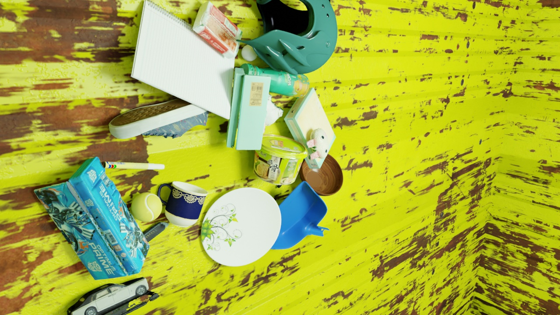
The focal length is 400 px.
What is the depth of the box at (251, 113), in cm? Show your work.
Edges: (252, 74), (243, 150)
True span: about 18.2 cm
Span in pixels = sqrt((252 - 243)^2 + (150 - 74)^2) = 77 px
Depth = focal length * true span / span in pixels = 400 * 18.2 / 77 = 94.5 cm
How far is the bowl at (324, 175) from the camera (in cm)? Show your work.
Edges: (299, 174), (342, 174)
True span: about 13.4 cm
Span in pixels = 342 - 299 = 43 px
Depth = focal length * true span / span in pixels = 400 * 13.4 / 43 = 124.7 cm
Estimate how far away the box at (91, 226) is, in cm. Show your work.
Edges: (76, 171), (137, 273)
True span: about 24.5 cm
Span in pixels = sqrt((137 - 76)^2 + (273 - 171)^2) = 119 px
Depth = focal length * true span / span in pixels = 400 * 24.5 / 119 = 82.4 cm
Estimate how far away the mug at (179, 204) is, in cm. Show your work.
Edges: (157, 193), (207, 193)
True span: about 11.8 cm
Span in pixels = 207 - 157 = 50 px
Depth = focal length * true span / span in pixels = 400 * 11.8 / 50 = 94.4 cm
